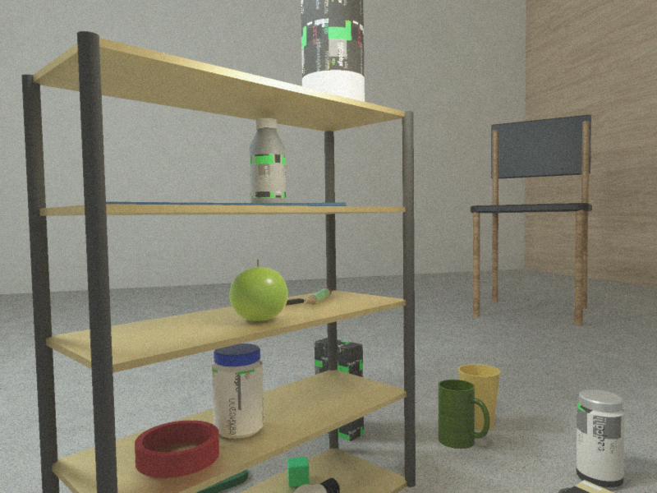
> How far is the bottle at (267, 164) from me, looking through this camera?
I'd say 0.690 m.
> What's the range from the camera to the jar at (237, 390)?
I'd estimate 0.598 m.
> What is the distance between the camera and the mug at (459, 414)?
About 0.886 m from the camera.
